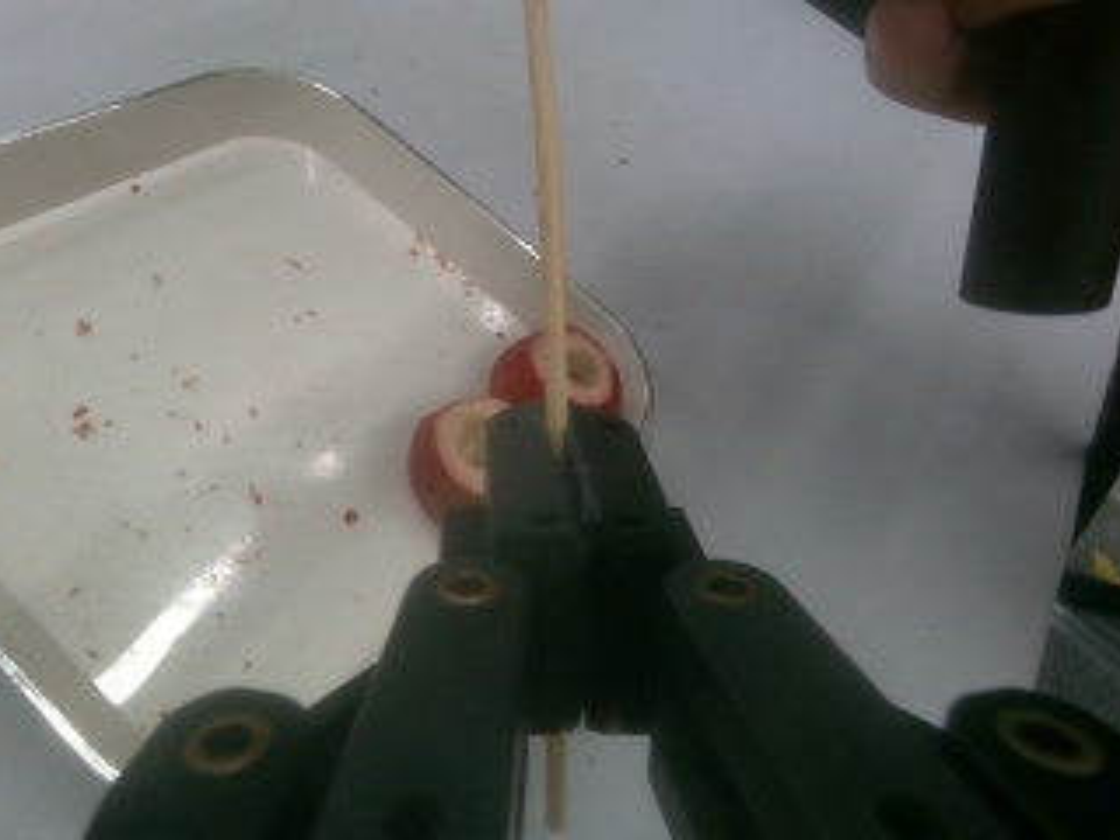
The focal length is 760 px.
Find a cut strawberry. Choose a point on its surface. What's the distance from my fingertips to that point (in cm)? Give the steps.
Where the fingertips would meet: at (544, 470), depth ≈ 11.4 cm
Cut strawberry: at (446, 453), depth ≈ 15.9 cm
Forward = object depth - fingertip depth = 15.9 - 11.4 = 4.5 cm
Right of the fingertips ≈ -1.7 cm
Down from the fingertips ≈ -0.1 cm
Straight-line distance = √(forward² + right² + down²) = √(4.5² + (-1.7)² + (-0.1)²) = 4.8 cm
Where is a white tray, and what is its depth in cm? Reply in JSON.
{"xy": [148, 306], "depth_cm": 17.7}
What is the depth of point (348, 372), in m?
0.18
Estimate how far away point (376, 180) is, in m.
0.22
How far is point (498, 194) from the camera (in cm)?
24.5
